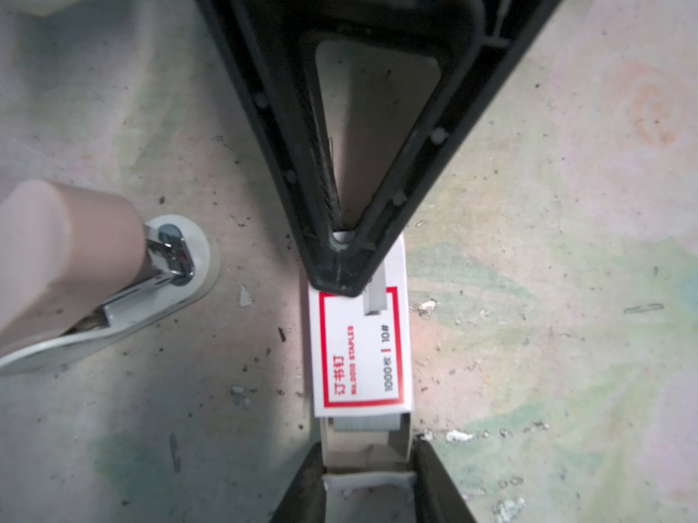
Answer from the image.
After a top-bottom mirror of this image, would the stapler sit in the right or left half? Left.
Nudge the stray staple a little rightward in the picture: are the stapler and the stray staple then further apart or closer together? Further apart.
Starting at the camera, which would the arm touch after the shorter straight move, the stray staple or the stapler? The stapler.
Counting pixel columns from the left edge, does the stray staple come before the middle column? No.
If the stray staple and the stapler were slid sideways until both sat on one line of sight from the camera, which would be hidden behind the other, the stray staple or the stapler? The stray staple.
